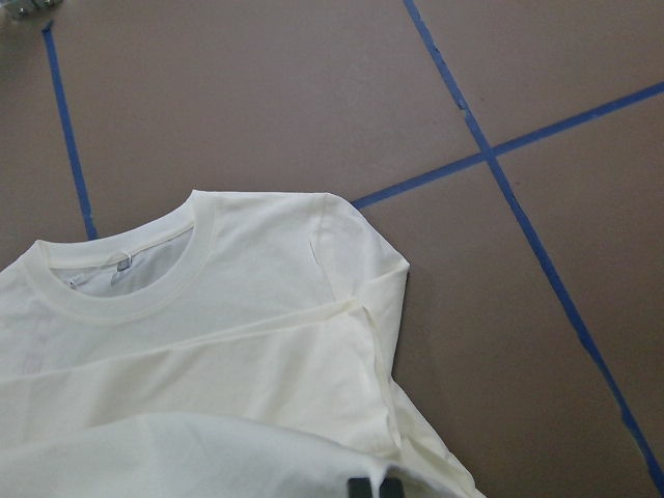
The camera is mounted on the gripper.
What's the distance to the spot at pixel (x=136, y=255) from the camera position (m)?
0.47 m

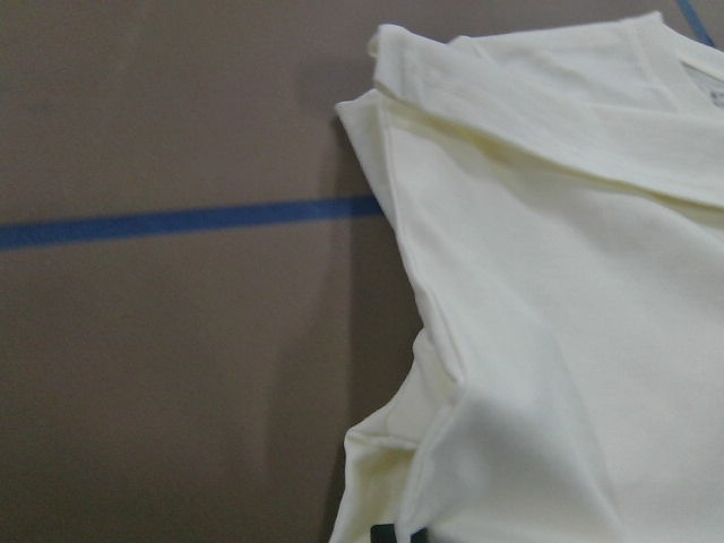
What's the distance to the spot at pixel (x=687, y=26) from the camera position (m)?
0.32 m

